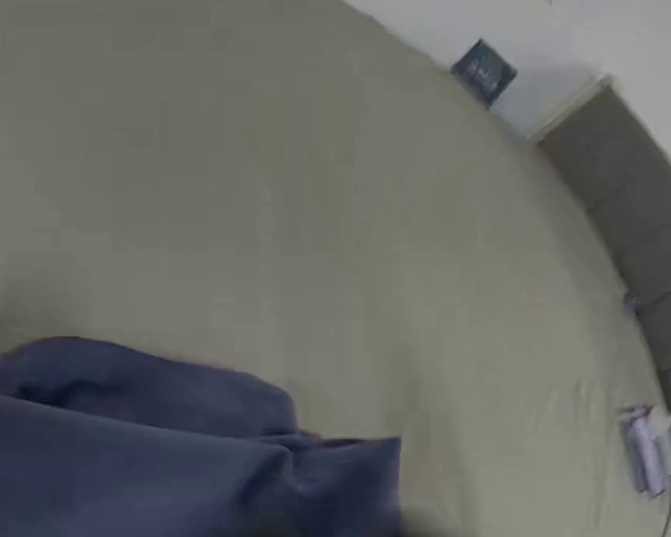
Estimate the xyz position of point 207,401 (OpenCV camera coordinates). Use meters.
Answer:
(-0.060, 0.061, 0.195)

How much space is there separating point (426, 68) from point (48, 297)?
3.034 ft

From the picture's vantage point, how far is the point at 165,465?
0.142 metres

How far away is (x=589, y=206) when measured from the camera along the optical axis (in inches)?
40.54

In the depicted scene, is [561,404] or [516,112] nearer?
[561,404]

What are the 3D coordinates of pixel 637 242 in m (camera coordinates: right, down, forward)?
(0.714, -0.084, 0.898)

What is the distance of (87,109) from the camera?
260 mm

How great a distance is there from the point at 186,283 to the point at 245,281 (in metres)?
0.040

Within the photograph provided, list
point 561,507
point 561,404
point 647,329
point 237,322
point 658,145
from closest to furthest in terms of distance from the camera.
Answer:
point 237,322, point 561,507, point 561,404, point 647,329, point 658,145

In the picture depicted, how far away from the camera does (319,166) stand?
0.391 m

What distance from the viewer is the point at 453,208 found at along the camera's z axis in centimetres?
53.2

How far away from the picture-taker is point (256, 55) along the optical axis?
0.446 m

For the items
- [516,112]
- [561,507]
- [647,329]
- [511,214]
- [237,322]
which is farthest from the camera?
[516,112]

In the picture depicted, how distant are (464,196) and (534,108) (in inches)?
34.96

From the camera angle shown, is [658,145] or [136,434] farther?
[658,145]

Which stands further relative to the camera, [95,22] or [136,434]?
[95,22]

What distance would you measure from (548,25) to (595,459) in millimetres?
1088

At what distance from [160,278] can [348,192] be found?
210 mm

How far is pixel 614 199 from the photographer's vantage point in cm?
97.8

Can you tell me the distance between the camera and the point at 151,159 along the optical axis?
27.3 cm

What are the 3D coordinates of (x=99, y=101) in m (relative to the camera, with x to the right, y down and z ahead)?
(-0.162, -0.121, 0.271)

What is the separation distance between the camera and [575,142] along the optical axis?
1122 mm

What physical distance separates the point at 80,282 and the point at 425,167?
0.444 meters
